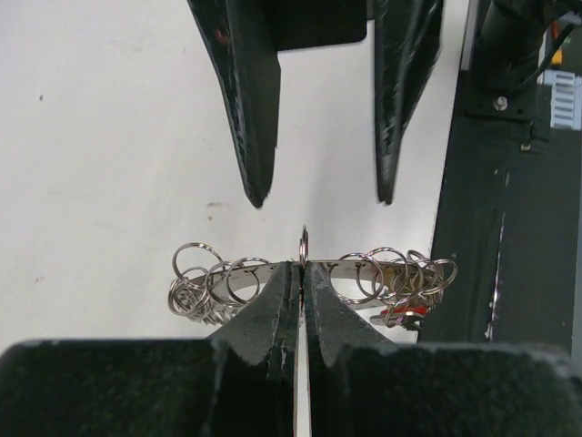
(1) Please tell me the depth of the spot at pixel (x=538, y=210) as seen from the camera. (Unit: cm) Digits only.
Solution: 36.8
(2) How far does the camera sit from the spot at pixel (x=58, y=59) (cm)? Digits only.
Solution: 52.4
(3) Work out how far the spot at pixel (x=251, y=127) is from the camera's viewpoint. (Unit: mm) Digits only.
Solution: 121
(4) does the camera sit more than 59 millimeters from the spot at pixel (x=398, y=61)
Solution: yep
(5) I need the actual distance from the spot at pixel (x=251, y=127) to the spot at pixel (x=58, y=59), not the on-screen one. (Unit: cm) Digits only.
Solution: 52.9
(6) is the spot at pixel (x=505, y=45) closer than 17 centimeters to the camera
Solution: nope
